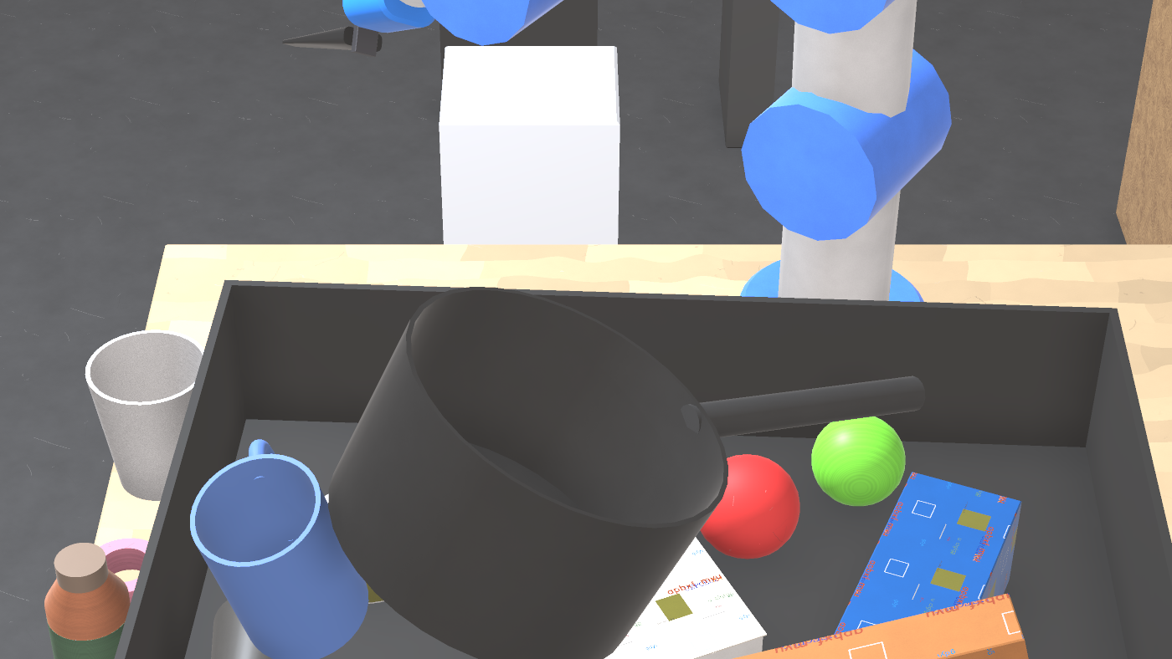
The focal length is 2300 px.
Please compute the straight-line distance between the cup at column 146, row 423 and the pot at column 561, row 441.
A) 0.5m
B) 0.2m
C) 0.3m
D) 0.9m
C
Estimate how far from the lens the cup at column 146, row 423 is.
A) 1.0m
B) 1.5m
B
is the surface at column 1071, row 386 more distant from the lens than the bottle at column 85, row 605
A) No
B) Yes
B
